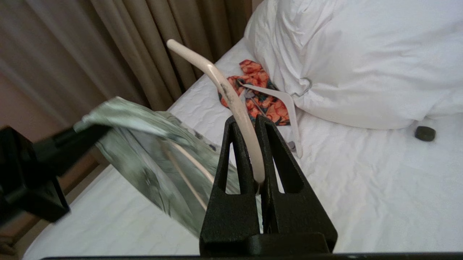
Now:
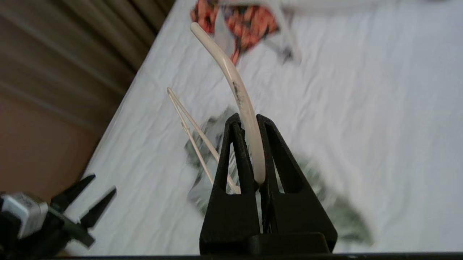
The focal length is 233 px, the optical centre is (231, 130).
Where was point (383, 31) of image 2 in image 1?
[375, 152]
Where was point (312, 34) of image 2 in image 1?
[316, 136]
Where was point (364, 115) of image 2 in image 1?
[346, 222]
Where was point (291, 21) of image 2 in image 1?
[300, 119]
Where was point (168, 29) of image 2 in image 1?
[195, 92]
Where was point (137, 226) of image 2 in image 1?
out of view
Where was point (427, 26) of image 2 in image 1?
[411, 160]
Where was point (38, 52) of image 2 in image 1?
[75, 74]
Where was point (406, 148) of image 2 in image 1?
out of view
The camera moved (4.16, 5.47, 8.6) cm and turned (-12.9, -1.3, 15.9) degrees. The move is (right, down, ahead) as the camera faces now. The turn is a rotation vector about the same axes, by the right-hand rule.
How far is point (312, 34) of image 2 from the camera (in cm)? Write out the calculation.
Same point in image 1: (316, 136)
Lens distortion: small
Corrected for the turn = (316, 136) rotated by (12.9, 1.3, -15.9) degrees = (316, 58)
Disparity in y = 58 - 34 = 24 px
Pixels from centre = 58 - 130 = -72 px
Depth = (focal length * move down - pixels from centre * move ahead) / disparity = (233 * 5.47 - (-72) * 8.6) / 24 = (1274.51 - (-619.2)) / 24 = 1893.71 / 24 = 78.9 cm
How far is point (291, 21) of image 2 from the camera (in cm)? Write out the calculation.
Same point in image 1: (300, 119)
Lens distortion: small
Corrected for the turn = (300, 119) rotated by (12.9, 1.3, -15.9) degrees = (296, 45)
Disparity in y = 45 - 21 = 24 px
Pixels from centre = 45 - 130 = -85 px
Depth = (focal length * move down - pixels from centre * move ahead) / disparity = (233 * 5.47 - (-85) * 8.6) / 24 = (1274.51 - (-731)) / 24 = 2005.51 / 24 = 83.6 cm
